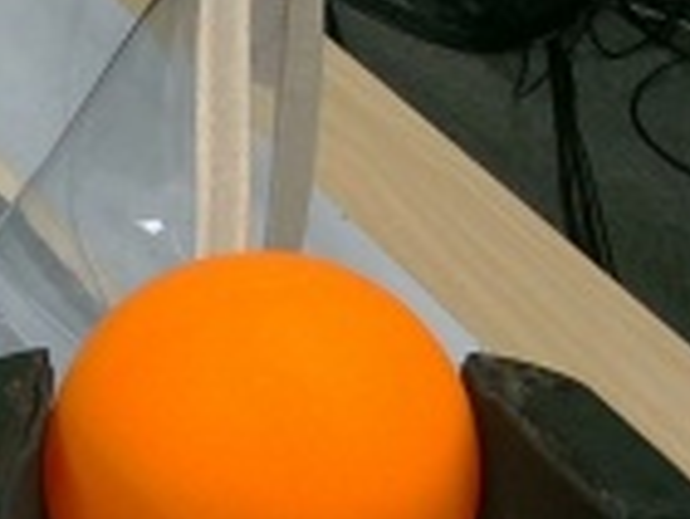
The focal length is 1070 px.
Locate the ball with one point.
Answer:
(261, 467)

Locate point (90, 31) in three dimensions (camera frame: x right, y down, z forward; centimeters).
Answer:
(-11.5, -10.2, 47.9)

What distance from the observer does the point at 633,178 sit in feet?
5.17

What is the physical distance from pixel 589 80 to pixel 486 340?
133.6cm

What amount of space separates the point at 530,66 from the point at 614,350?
1294 mm

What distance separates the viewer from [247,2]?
18.7cm

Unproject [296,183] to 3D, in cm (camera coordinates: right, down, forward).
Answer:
(-1.3, -1.8, 26.0)

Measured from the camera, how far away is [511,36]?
1.69 metres

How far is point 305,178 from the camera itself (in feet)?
0.85

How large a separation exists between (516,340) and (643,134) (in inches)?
49.97

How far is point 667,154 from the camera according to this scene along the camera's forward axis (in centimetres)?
163.2

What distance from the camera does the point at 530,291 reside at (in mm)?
468

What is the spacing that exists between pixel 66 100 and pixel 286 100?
229mm

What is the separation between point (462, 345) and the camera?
16.12 inches

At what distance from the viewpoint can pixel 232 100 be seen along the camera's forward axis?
0.18m
